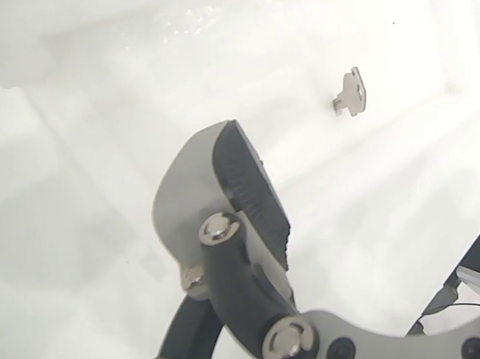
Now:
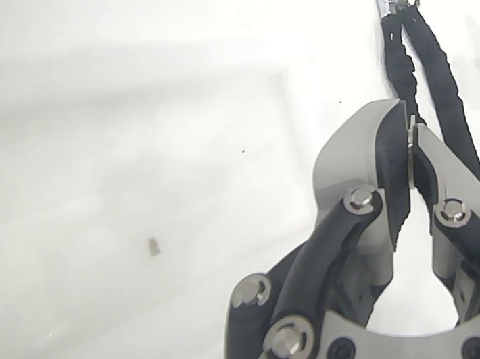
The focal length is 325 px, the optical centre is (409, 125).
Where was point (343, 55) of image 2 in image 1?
out of view
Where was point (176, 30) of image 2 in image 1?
out of view
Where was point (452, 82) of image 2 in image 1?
out of view
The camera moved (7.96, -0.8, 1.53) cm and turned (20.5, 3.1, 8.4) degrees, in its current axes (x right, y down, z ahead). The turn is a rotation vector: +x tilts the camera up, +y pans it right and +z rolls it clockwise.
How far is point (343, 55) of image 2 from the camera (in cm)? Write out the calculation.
Same point in image 1: out of view, so can't triangulate
Depth by eye: about 31.1 cm
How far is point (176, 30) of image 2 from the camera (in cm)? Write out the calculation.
Same point in image 1: out of view, so can't triangulate
Depth by eye: about 21.4 cm
